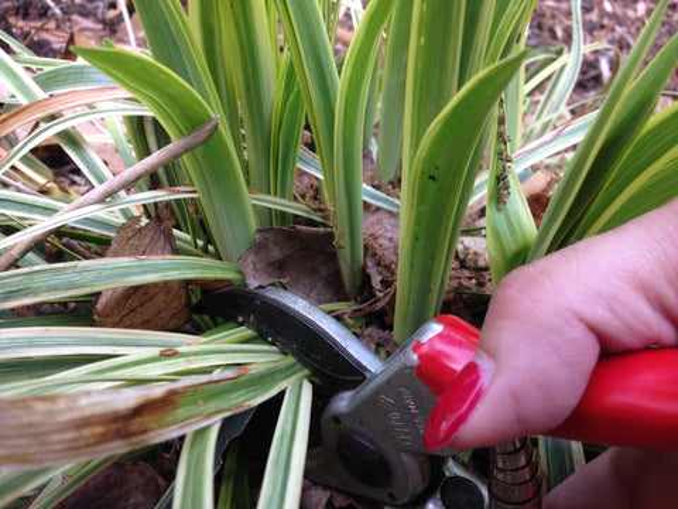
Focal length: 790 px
* **Euclidean distance the fallen leaf on soil @ (146, 296) to the black shear blade @ (297, 332):** 48 mm
* **the black shear blade @ (297, 332) camera distance:** 208 mm
* **nearest pick (point (449, 2), the fallen leaf on soil @ (146, 296)):** point (449, 2)
* **camera-to-shear pivot bolt @ (363, 460) distance:** 205 mm
* **viewer distance to point (245, 321):** 222 mm
* **camera range to point (301, 337):** 208 mm
